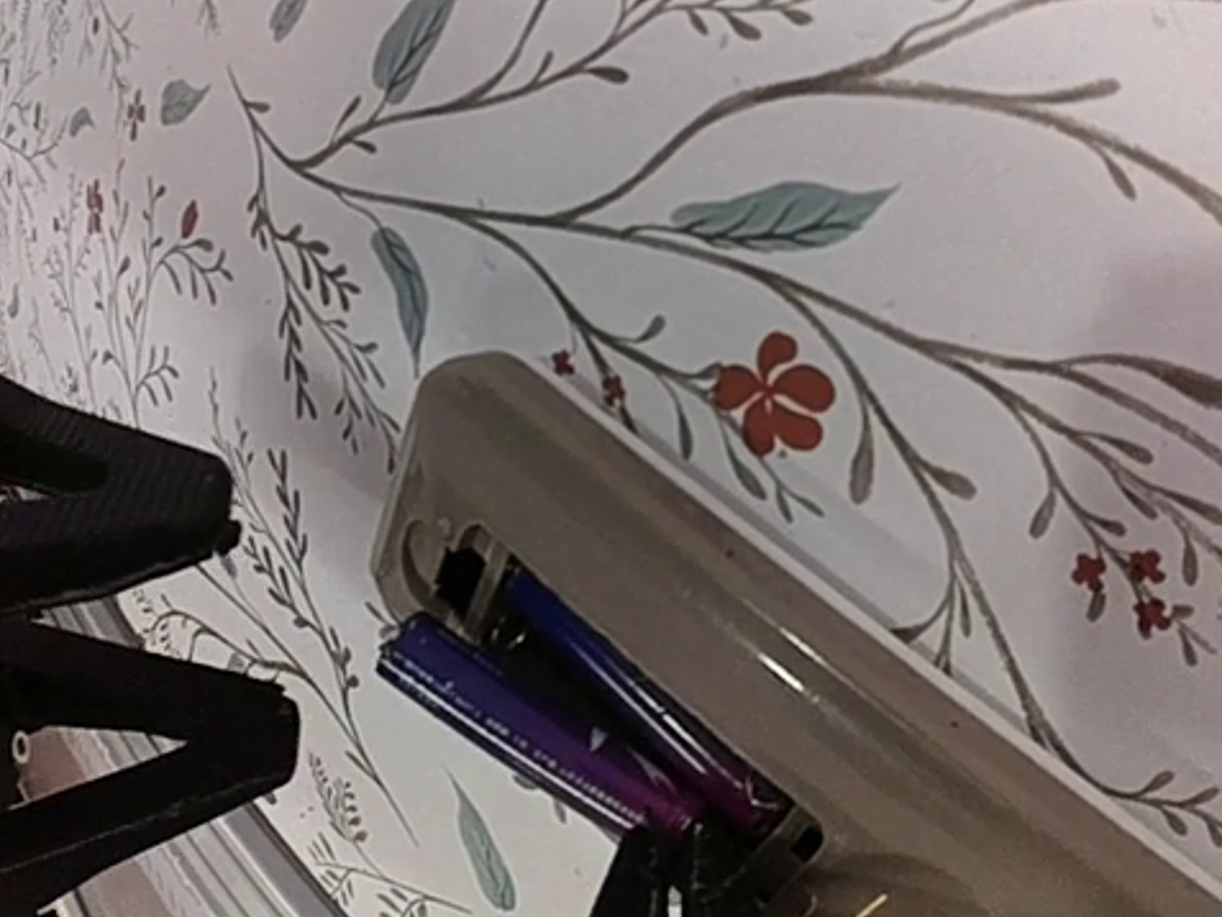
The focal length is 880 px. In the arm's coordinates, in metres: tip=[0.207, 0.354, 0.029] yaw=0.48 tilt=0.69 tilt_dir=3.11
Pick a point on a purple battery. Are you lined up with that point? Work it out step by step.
Purple battery: at (546, 741)
Where the gripper would land, going straight down: (771, 772)
Gap right in the image ≈ -0.016 m
Gap up in the image ≈ 0.013 m
Image right, in the arm's axes = (cos(yaw), sin(yaw)) = (cos(0.48), sin(0.48)) = (0.887, 0.462)
Image up, in the arm's axes = (-sin(yaw), cos(yaw)) = (-0.462, 0.887)
Move = gap right · image right + gap up · image up = -0.016 · (0.887, 0.462) + 0.013 · (-0.462, 0.887) = (-0.020, 0.004) m
Goal = tip + move = (0.207, 0.354) + (-0.020, 0.004) = (0.187, 0.358) m
Length of the move = √((-0.020)² + 0.004²) = 0.02040 m
Lined up (within 0.02 m)? 0.02040 ≥ 0.02, so no
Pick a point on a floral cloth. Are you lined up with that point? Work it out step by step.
Floral cloth: at (979, 172)
Where the gripper would land, going straight down: (771, 772)
Gap right in the image ≈ 0.027 m
Gap up in the image ≈ 0.077 m
Image right, in the arm's axes = (cos(yaw), sin(yaw)) = (cos(0.48), sin(0.48)) = (0.887, 0.462)
Image up, in the arm's axes = (-sin(yaw), cos(yaw)) = (-0.462, 0.887)
Move = gap right · image right + gap up · image up = 0.027 · (0.887, 0.462) + 0.077 · (-0.462, 0.887) = (-0.012, 0.081) m
Goal = tip + move = (0.207, 0.354) + (-0.012, 0.081) = (0.195, 0.435) m
Length of the move = √((-0.012)² + 0.081²) = 0.082 m
Lined up (within 0.02 m)? 0.082 ≥ 0.02, so no
